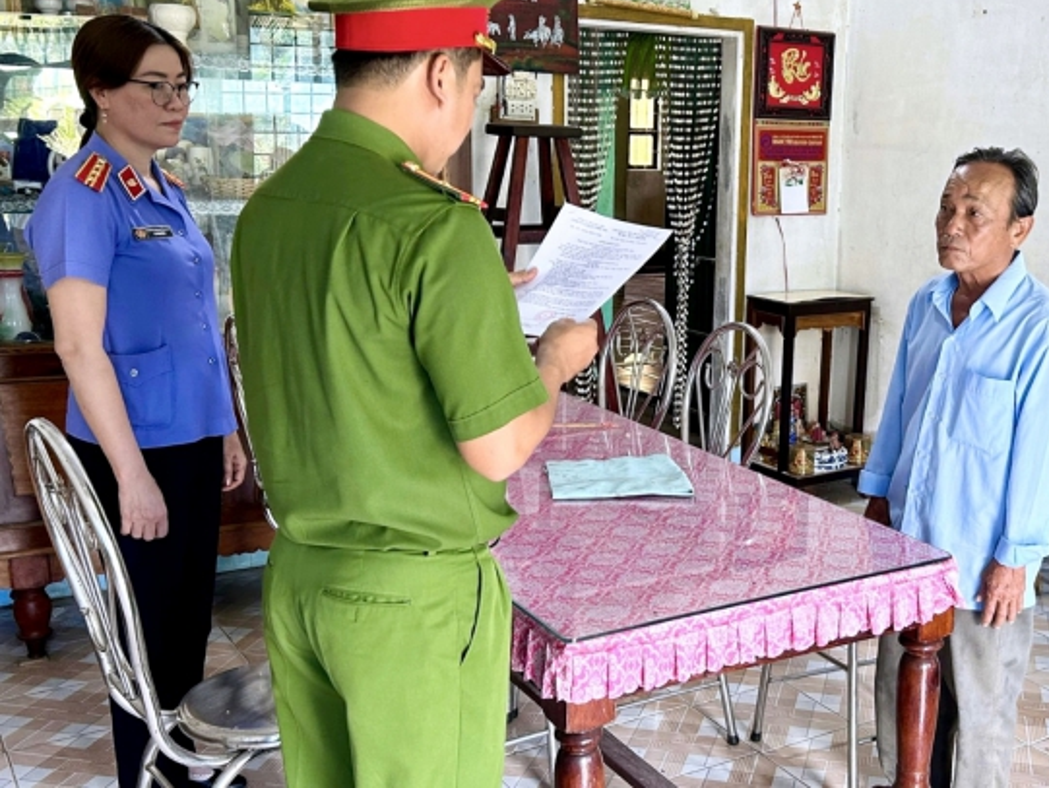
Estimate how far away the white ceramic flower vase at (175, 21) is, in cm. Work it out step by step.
Endpoints: (149, 19), (196, 19)
True span ≈ 15.3 cm
Span in the image = 196 − 149 = 47 px
Focal length ≈ 1100 px
Distance from the camera = focal length × true span / span in the image = 1100 × 15.3 / 47 = 358.1 cm
